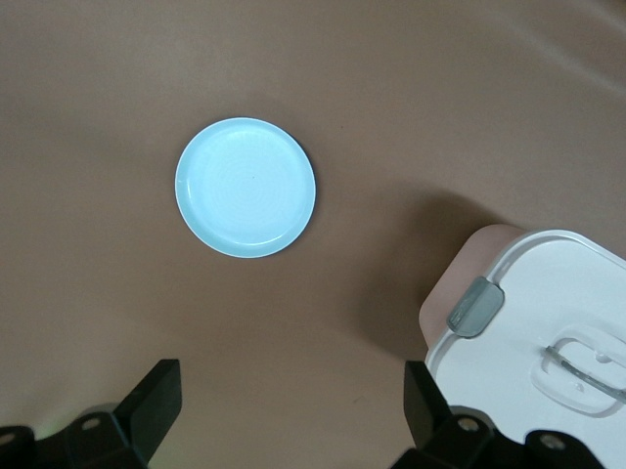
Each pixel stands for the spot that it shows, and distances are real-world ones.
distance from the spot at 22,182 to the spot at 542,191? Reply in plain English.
It comes to 71.5 centimeters.
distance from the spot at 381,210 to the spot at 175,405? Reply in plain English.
It comes to 41.9 centimeters.
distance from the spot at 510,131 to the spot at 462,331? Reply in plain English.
It comes to 27.7 centimeters.
